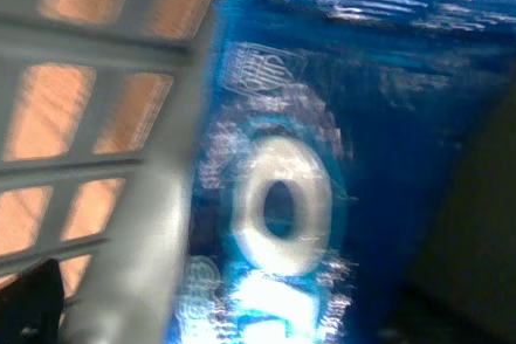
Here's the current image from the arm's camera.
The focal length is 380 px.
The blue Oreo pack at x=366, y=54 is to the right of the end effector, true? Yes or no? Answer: yes
